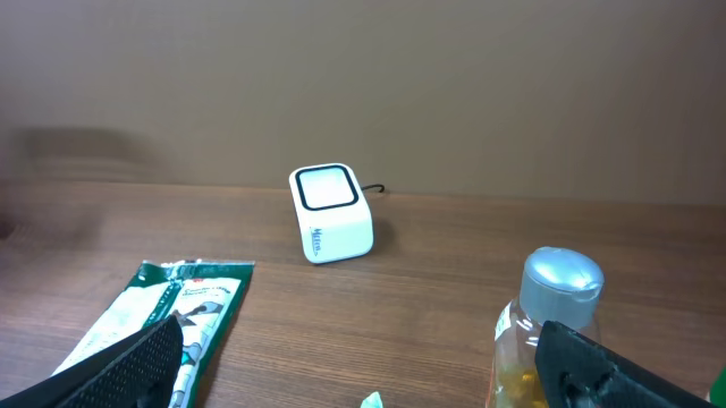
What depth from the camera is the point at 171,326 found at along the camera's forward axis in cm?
9.0

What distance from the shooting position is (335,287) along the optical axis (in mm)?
408

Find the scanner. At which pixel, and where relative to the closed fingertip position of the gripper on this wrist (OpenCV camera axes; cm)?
[330,213], offset (-3.4, -2.2, 34.7)

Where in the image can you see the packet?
(170,312)

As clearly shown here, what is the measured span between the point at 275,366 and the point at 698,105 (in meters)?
0.618

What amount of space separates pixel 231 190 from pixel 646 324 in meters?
0.618

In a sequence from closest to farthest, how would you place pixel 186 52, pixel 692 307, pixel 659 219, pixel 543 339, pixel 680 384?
pixel 543 339
pixel 680 384
pixel 692 307
pixel 659 219
pixel 186 52

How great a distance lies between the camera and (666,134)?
0.513 meters

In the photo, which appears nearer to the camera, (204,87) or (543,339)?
(543,339)

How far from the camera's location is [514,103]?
540 mm

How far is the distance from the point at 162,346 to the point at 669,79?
638 mm

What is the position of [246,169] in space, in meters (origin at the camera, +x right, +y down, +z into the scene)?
(-0.212, -0.063, 0.692)

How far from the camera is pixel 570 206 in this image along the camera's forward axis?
1.801 feet

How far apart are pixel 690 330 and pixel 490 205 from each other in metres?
0.281

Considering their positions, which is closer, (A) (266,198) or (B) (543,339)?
(B) (543,339)

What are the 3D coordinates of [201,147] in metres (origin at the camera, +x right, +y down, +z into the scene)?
(-0.299, -0.104, 0.693)

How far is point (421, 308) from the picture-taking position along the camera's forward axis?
0.370 m

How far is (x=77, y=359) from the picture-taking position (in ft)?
1.025

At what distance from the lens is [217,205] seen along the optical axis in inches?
24.53
